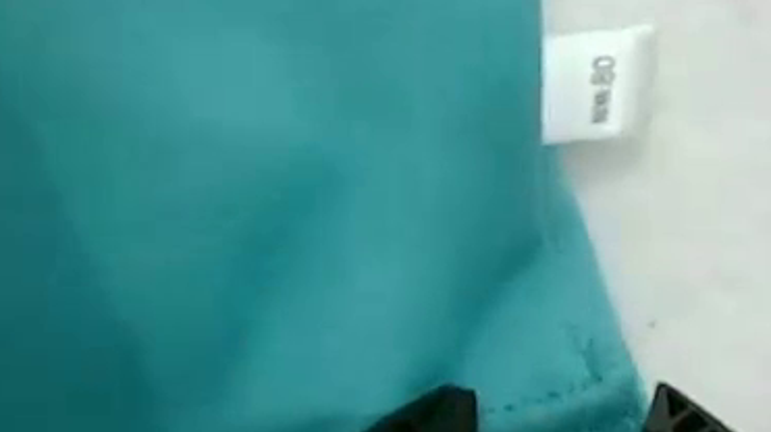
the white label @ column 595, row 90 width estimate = 1.4 cm
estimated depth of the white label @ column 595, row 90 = 12.5 cm
